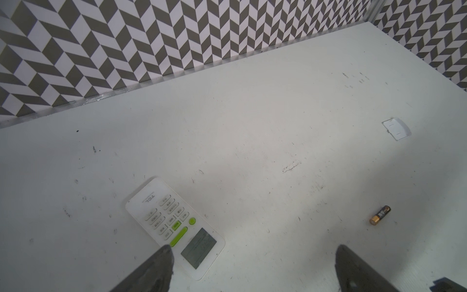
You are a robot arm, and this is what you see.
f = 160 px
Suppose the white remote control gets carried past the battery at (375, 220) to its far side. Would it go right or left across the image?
Right

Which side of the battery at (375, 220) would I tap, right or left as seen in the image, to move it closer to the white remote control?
Right

